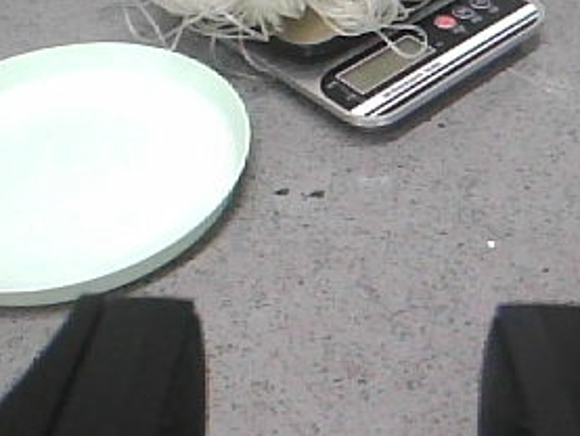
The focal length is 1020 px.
Prompt: Please report the distance between the lens and the point at (x=560, y=13).
Response: 23.4 inches

Prompt: Please report the distance between the lens and the point at (x=472, y=237).
Response: 18.4 inches

Prompt: Please report the distance between the lens and the point at (x=369, y=254).
Response: 18.3 inches

Prompt: Please report the distance between the lens and the point at (x=354, y=355).
Response: 16.7 inches

Prompt: Please report the distance between the lens and the point at (x=386, y=198).
Response: 19.3 inches

